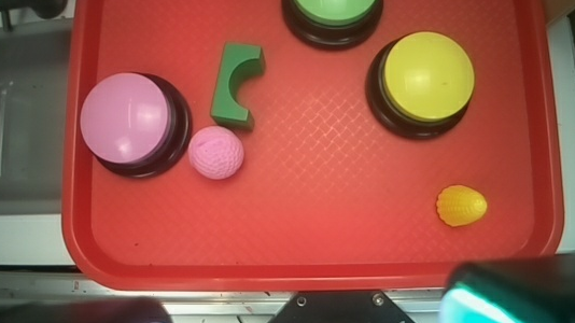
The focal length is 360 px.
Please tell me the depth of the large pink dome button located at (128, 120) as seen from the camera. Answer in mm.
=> 261 millimetres
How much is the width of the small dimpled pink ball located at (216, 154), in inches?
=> 1.6 inches
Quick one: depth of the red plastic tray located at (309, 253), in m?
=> 0.287 metres
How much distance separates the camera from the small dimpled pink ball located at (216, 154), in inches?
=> 10.1 inches
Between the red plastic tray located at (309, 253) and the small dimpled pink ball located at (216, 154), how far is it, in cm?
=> 10.6 centimetres
